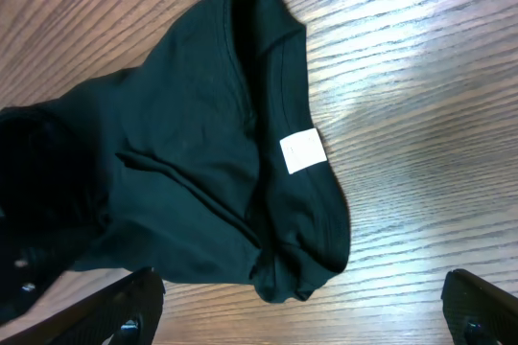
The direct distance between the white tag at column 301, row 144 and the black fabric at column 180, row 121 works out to 9.3 cm.
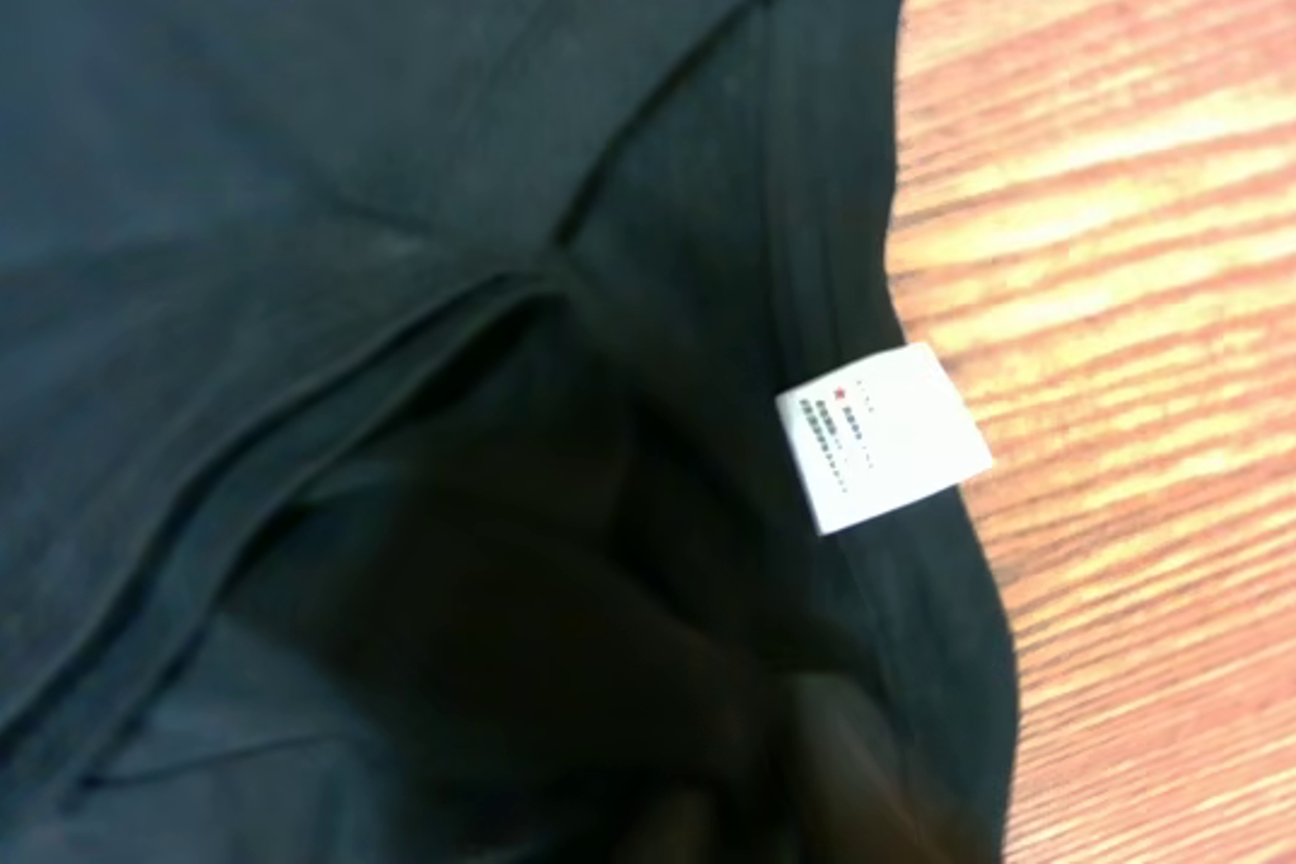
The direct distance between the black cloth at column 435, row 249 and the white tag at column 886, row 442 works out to 8.8 cm.
